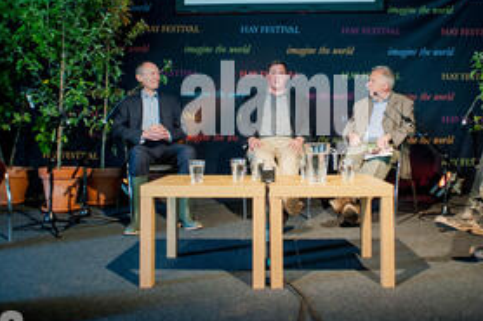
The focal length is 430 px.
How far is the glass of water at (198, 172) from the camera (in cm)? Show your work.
Endpoints: (197, 159), (197, 183)
Physical span ≈ 11.9 cm
Span in pixels = 183 - 159 = 24 px
Distance = focal length · physical span / span in pixels = 430 · 11.9 / 24 = 213.2 cm
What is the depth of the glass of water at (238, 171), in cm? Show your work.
Endpoints: (238, 157), (238, 181)
Physical span ≈ 12.1 cm
Span in pixels = 181 - 157 = 24 px
Distance = focal length · physical span / span in pixels = 430 · 12.1 / 24 = 216.8 cm
